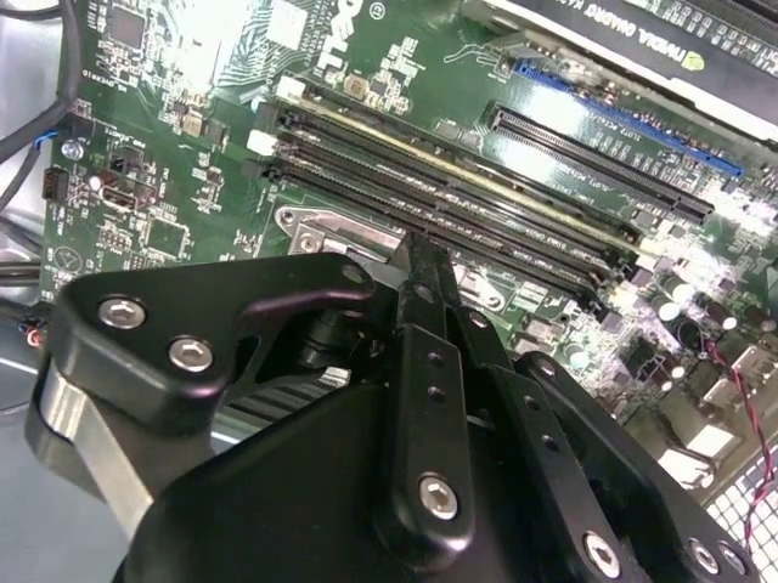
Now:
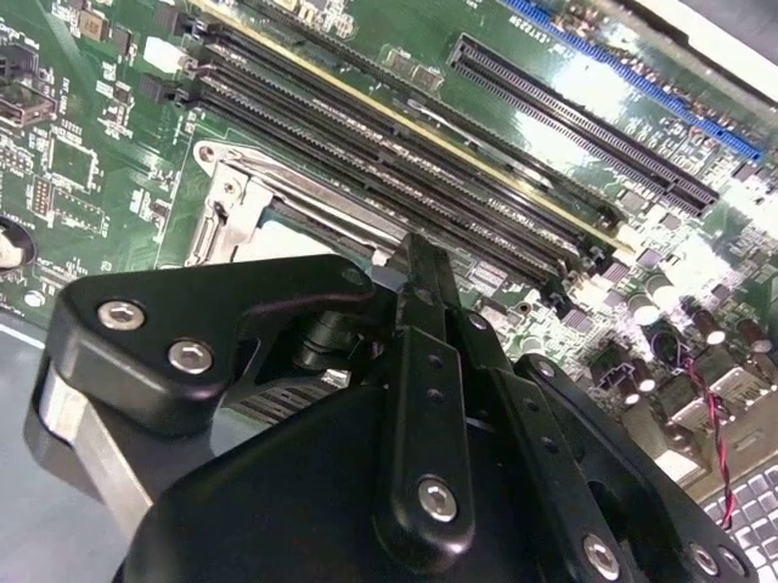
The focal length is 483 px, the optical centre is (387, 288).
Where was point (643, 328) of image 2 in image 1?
[666, 324]
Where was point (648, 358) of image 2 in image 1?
[673, 350]
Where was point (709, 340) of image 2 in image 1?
[724, 326]
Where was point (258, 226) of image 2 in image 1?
hidden
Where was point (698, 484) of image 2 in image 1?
[734, 454]
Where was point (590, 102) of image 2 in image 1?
[603, 145]
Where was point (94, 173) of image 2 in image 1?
[185, 244]
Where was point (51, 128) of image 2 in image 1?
[150, 210]
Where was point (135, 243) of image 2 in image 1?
hidden
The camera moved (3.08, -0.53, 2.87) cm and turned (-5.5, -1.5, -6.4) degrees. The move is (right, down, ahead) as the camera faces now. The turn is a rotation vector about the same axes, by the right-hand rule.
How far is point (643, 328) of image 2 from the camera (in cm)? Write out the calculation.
Same point in image 1: (666, 324)
Lens distortion: small
With the camera's turn undone = (666, 324) rotated by (5.5, 1.5, 6.4) degrees = (678, 310)
Shift in x = 678 - 643 = 35 px
Pixels from centre = 678 - 387 = 291 px
Depth = (focal length * move right - pixels from centre * move ahead) / shift = (483 * 3.08 - 291 * 2.87) / 35 = (1487.64 - 835.17) / 35 = 652.47 / 35 = 18.6 cm
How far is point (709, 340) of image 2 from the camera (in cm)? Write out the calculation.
Same point in image 1: (724, 326)
Lens distortion: small
With the camera's turn undone = (724, 326) rotated by (5.5, 1.5, 6.4) degrees = (737, 318)
Shift in x = 737 - 709 = 28 px
Pixels from centre = 737 - 387 = 350 px
Depth = (focal length * move right - pixels from centre * move ahead) / shift = (483 * 3.08 - 350 * 2.87) / 28 = (1487.64 - 1004.5) / 28 = 483.14 / 28 = 17.3 cm
